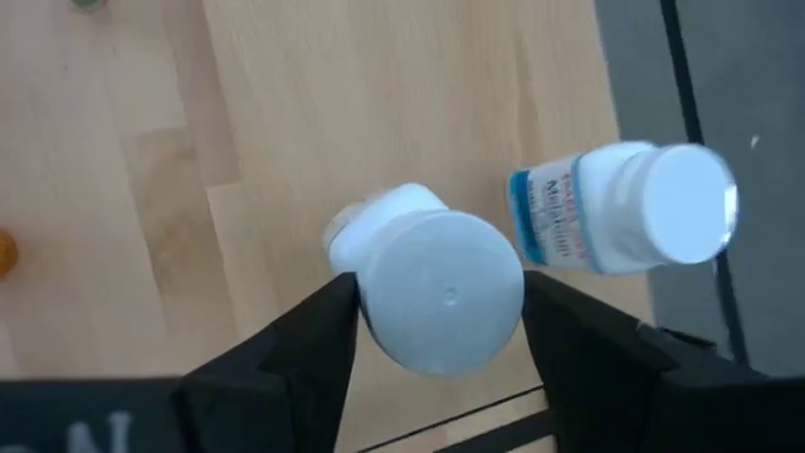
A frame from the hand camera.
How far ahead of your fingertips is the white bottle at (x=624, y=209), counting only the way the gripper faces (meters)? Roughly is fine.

~0.03 meters

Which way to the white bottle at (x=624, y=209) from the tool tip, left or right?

Right

